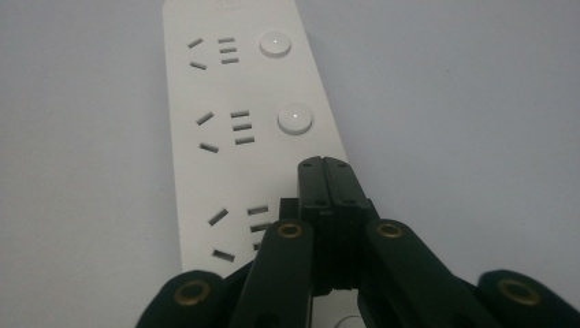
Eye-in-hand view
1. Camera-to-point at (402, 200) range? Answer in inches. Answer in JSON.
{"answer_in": 5.7}
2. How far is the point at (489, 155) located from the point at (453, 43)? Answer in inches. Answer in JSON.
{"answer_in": 3.2}
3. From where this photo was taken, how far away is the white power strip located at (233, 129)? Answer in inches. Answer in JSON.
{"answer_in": 4.7}
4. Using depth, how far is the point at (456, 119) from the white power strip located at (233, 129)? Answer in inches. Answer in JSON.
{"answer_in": 5.0}
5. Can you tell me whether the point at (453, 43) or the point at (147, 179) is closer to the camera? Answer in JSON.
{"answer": "point at (147, 179)"}
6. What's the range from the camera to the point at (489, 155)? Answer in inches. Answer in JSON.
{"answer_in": 6.3}
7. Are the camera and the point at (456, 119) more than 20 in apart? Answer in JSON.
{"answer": false}
